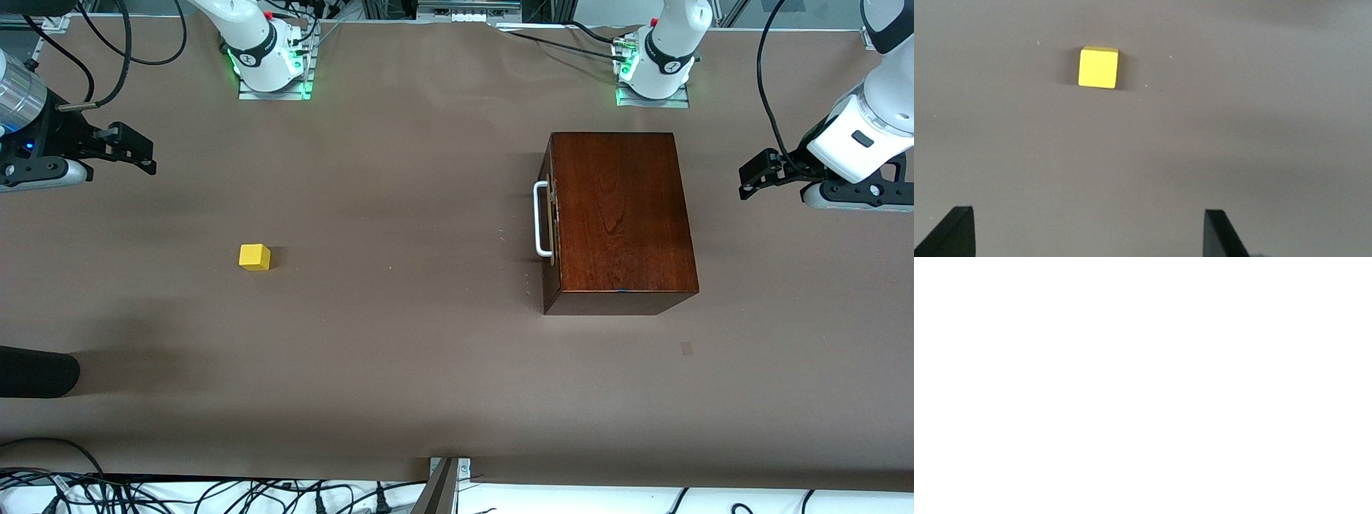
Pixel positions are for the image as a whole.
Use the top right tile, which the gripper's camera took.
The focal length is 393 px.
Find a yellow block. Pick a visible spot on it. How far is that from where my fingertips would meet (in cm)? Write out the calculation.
Where the fingertips would meet: pixel (1093, 218), depth ≈ 16.4 cm
Yellow block: pixel (1097, 67), depth ≈ 52.7 cm
Ahead = object depth − fingertip depth = 52.7 − 16.4 = 36.3 cm
Right of the fingertips ≈ -1.8 cm
Down from the fingertips ≈ -7.2 cm
Distance = √(ahead² + right² + down²) = √(36.3² + (-1.8)² + (-7.2)²) = 37.1 cm
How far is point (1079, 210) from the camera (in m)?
0.613
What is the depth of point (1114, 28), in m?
0.560
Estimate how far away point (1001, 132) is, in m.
0.590
